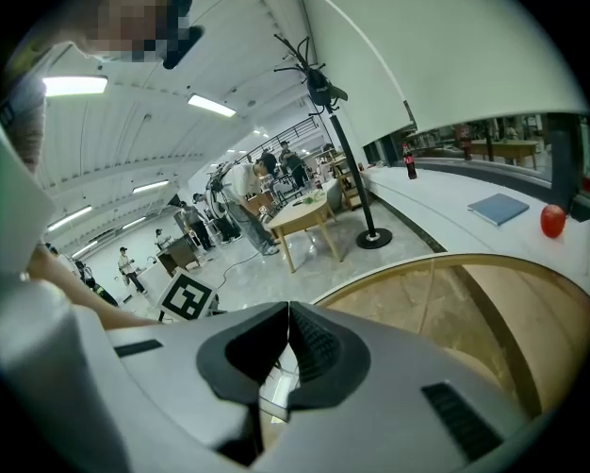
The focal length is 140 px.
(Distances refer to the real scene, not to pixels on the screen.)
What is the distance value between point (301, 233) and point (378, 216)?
3.246 ft

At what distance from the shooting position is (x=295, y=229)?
1.05 metres

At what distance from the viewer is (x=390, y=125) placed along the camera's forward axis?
0.90 metres

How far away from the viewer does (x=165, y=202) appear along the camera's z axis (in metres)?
3.58

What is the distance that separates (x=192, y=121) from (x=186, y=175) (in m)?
1.99

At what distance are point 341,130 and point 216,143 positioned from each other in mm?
4386

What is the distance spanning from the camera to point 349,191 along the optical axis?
7.527 feet

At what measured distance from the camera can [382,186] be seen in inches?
53.20

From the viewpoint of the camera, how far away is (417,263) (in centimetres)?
22.5

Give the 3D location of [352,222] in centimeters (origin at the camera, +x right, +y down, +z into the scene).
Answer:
(66.0, -16.0, 156.0)

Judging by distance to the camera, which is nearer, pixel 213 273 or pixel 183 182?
pixel 213 273

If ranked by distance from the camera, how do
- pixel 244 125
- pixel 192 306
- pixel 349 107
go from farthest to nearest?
pixel 244 125, pixel 349 107, pixel 192 306

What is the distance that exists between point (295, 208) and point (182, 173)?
4.43 m

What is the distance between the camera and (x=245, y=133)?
142.83 inches

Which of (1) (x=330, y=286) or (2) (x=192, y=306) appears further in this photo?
(1) (x=330, y=286)

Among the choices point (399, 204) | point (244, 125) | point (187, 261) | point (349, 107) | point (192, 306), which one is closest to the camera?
point (192, 306)

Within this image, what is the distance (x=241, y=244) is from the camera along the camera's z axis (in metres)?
2.79

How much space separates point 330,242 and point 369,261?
308 millimetres

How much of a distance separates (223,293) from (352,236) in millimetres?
1426

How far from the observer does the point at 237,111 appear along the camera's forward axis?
2.65 meters

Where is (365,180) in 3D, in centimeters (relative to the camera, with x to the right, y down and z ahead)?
(109.9, -86.5, 202.3)

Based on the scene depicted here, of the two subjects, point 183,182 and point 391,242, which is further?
point 183,182

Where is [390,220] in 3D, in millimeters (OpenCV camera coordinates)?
(923, -152, 1232)
